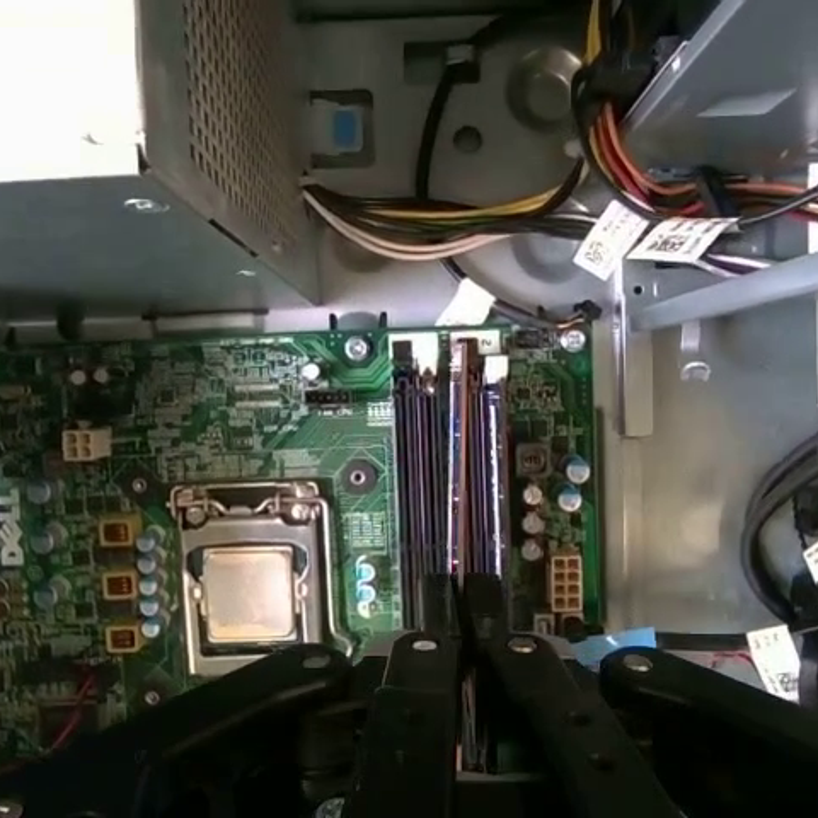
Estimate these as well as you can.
Input: Would the processor at 244,592 go between two walls 20 millimeters apart?
Output: No
Input: How far away does the motherboard at 290,459 sit from the point where this was shot?
Output: 228 millimeters
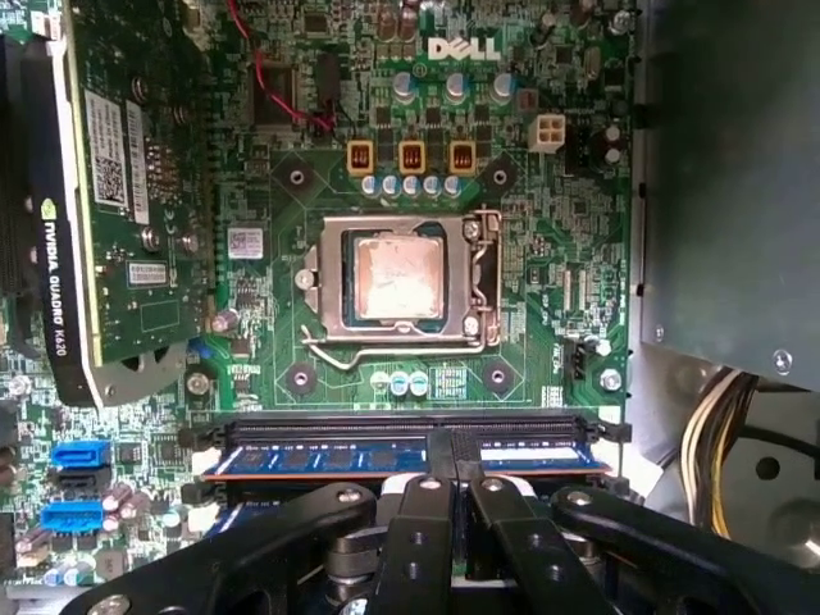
Input: Would the bare processor socket at 391,274 go between two walls 27 millimeters apart?
Output: No
Input: How far away does the graphics card at 117,192 sit from the point where this was shot?
Output: 126 millimeters
